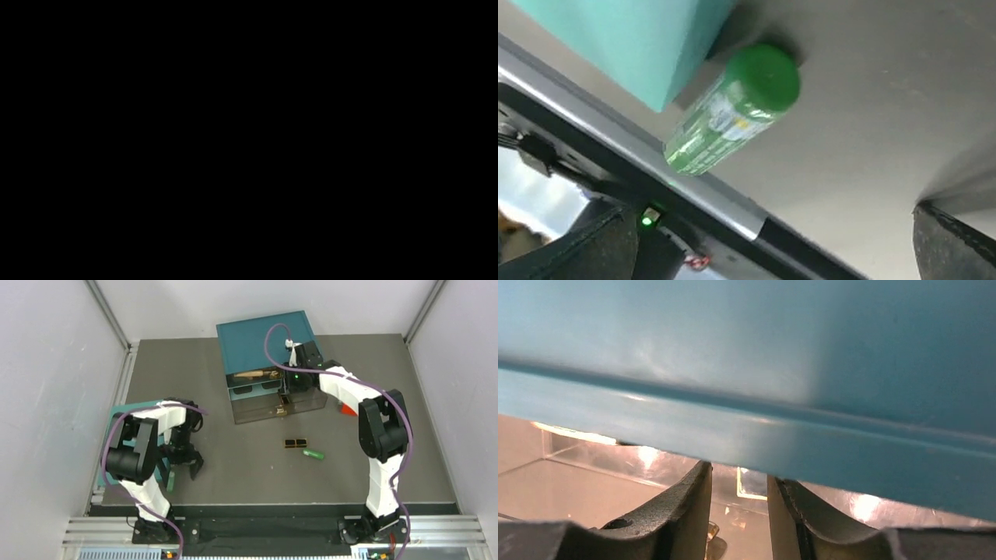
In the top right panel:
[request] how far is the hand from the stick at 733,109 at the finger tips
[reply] roughly 47 mm
